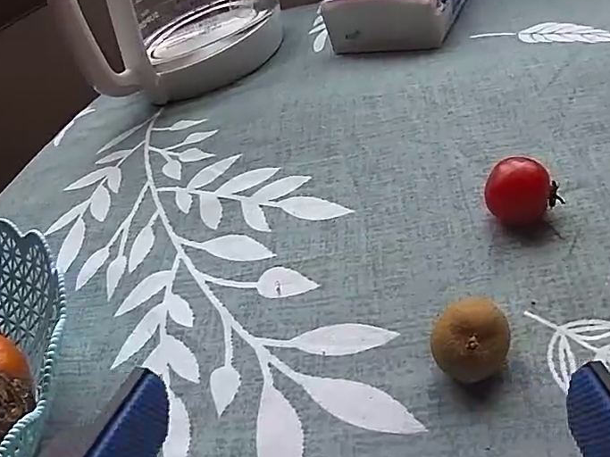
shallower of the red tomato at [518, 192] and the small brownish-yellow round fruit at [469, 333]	the small brownish-yellow round fruit
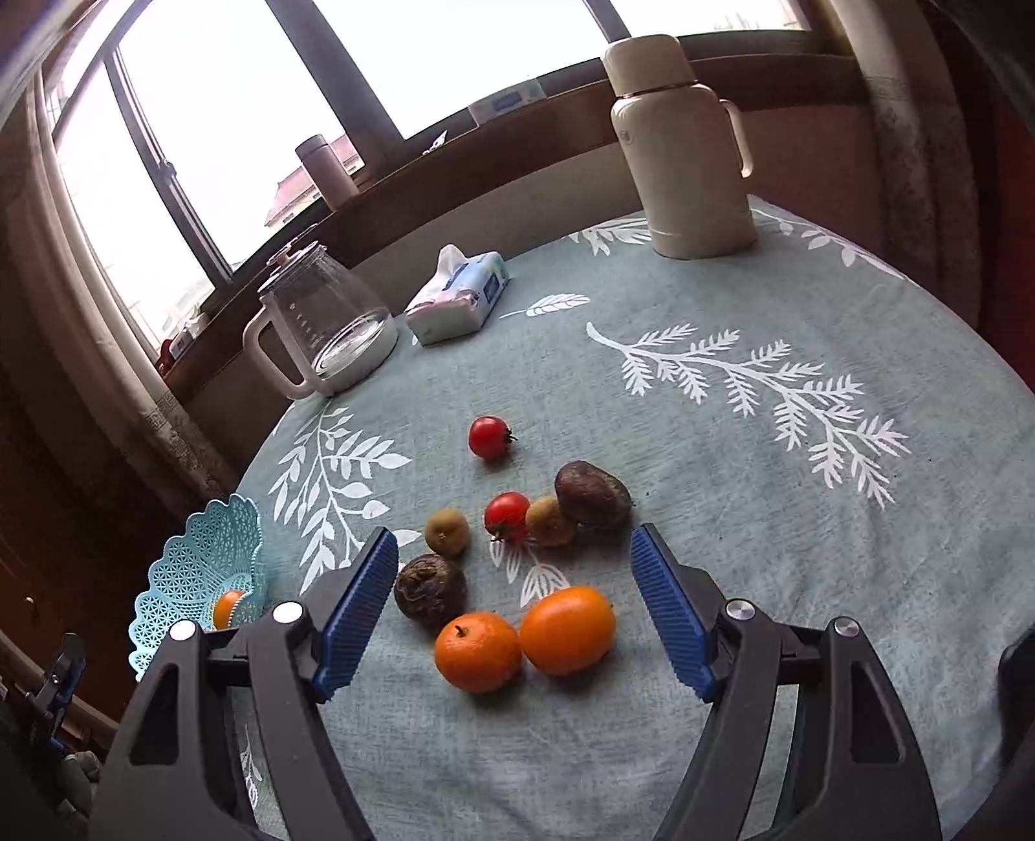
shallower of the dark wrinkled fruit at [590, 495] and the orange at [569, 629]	the orange
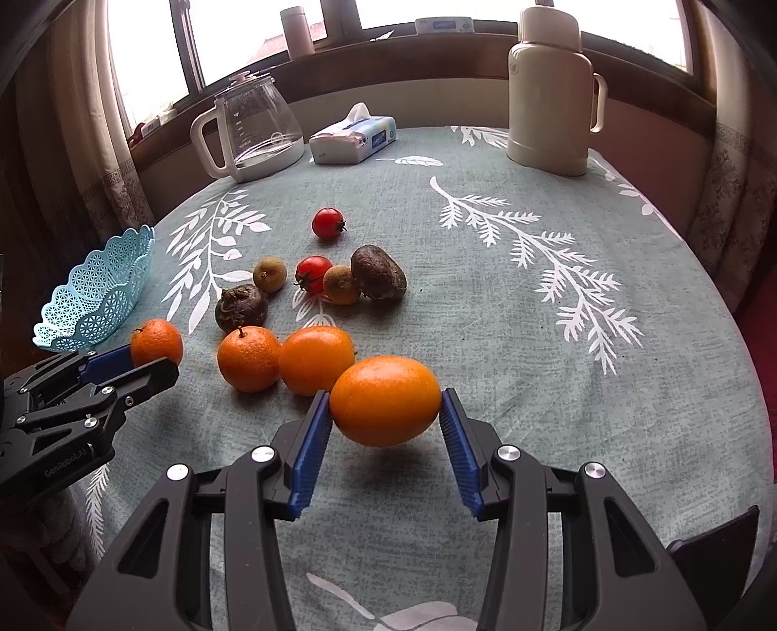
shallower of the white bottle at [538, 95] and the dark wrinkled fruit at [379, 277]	the dark wrinkled fruit
